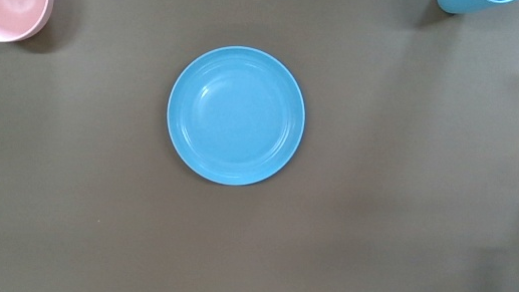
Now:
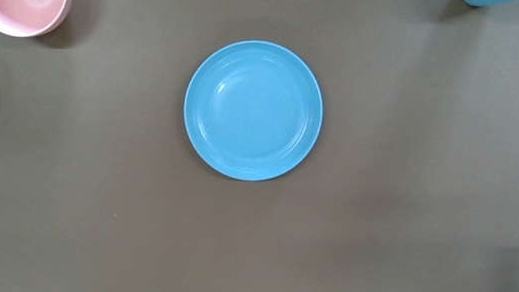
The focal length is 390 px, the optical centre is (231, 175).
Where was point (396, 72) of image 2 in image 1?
[376, 77]
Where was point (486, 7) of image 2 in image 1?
[461, 15]
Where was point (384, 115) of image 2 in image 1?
[366, 120]
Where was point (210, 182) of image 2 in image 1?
[194, 186]
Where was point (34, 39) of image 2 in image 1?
[15, 44]
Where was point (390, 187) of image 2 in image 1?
[371, 190]
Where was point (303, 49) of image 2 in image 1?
[285, 55]
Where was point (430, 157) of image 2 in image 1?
[410, 160]
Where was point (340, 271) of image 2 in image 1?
[324, 274]
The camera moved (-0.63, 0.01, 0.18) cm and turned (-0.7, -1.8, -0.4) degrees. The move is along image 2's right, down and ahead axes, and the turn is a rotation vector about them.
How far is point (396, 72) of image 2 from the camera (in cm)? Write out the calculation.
Same point in image 1: (376, 77)
Lens distortion: small
Corrected for the turn = (376, 77) rotated by (0.7, 1.8, 0.4) degrees = (391, 72)
Disparity in x = 391 − 396 = -5 px, too small to triangulate
Depth by eye ≈ 56.4 cm
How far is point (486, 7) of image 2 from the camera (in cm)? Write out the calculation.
Same point in image 1: (461, 15)
Lens distortion: small
Corrected for the turn = (461, 15) rotated by (0.7, 1.8, 0.4) degrees = (480, 8)
Disparity in x = 480 − 486 = -6 px, too small to triangulate
Depth by eye ≈ 54.4 cm
